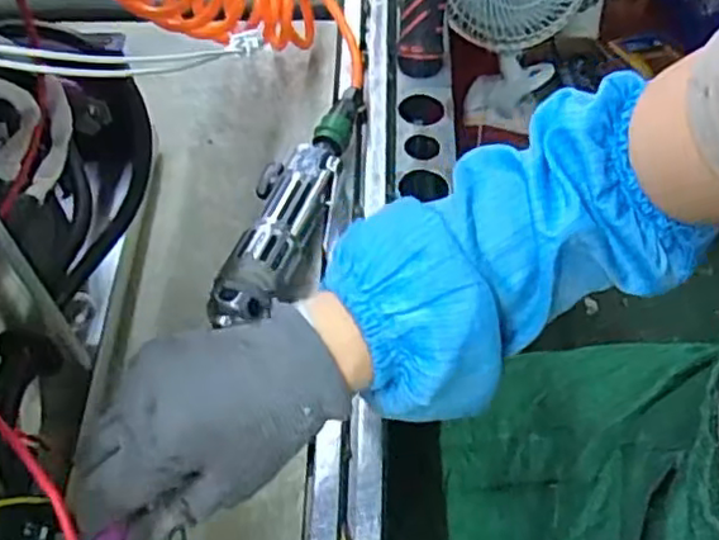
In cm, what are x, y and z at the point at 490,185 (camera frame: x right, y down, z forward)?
(6.8, -4.4, 38.8)

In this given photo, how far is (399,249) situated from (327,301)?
0.047m

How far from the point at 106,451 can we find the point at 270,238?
0.203 metres

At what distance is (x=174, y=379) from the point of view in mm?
314

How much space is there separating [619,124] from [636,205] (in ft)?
0.135

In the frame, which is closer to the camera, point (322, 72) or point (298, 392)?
point (298, 392)

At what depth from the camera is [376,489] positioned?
436mm

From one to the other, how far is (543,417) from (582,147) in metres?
0.261

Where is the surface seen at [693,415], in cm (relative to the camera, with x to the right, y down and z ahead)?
(20.8, 9.0, 46.2)

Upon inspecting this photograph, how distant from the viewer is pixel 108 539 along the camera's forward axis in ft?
1.052

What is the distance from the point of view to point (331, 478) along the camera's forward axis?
0.442m

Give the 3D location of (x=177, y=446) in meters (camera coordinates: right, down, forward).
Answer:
(-0.073, 0.071, 0.310)

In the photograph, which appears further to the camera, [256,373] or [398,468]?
[398,468]

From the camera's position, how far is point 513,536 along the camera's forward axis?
21.14 inches

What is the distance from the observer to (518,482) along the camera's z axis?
54.6 cm

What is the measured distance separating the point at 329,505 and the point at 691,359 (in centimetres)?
27.9

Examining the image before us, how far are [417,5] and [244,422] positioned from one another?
0.443 m

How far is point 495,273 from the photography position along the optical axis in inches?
14.52

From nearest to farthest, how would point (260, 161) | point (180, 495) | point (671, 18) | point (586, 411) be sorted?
1. point (180, 495)
2. point (586, 411)
3. point (260, 161)
4. point (671, 18)

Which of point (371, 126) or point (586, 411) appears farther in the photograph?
point (371, 126)

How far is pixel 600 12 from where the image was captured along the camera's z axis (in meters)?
1.180

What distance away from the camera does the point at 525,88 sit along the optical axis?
107.6 cm

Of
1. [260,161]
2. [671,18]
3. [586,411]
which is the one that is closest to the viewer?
[586,411]
